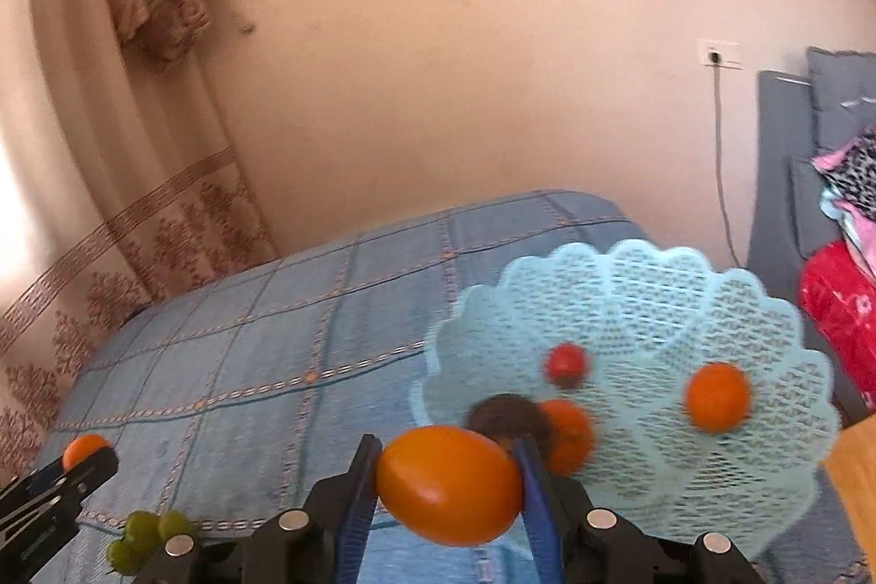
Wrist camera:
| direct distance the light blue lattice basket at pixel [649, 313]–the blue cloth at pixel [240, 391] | 336 millimetres |
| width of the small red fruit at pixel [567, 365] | 26 millimetres |
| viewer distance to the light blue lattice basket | 239 millimetres |
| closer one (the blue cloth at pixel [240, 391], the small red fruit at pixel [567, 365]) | the small red fruit |
